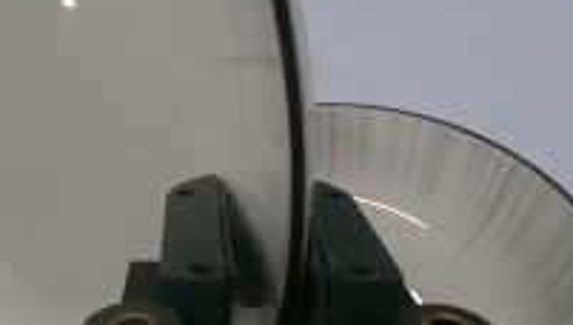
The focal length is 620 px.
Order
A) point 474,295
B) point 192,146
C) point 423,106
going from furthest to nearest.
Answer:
point 423,106 → point 474,295 → point 192,146

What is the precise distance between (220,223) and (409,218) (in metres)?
0.097

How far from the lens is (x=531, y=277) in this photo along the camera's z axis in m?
0.151

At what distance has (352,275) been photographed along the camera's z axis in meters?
0.079

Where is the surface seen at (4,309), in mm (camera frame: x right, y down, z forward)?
(-77, 40, 158)

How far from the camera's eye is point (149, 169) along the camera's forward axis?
0.127 metres

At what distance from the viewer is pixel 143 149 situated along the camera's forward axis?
12.8cm

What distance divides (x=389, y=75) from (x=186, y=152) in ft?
0.548

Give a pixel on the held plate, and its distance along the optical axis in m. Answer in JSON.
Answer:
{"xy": [29, 89], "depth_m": 0.142}

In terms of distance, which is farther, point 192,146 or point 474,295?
point 474,295

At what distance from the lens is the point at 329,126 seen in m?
0.196

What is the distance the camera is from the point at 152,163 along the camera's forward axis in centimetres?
12.7

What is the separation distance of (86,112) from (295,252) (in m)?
0.080

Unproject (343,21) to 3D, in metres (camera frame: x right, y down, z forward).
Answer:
(0.027, -0.069, 0.319)

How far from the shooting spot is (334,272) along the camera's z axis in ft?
0.255

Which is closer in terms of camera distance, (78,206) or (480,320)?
(480,320)

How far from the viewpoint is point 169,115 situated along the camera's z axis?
128 mm

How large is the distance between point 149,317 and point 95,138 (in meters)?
0.077
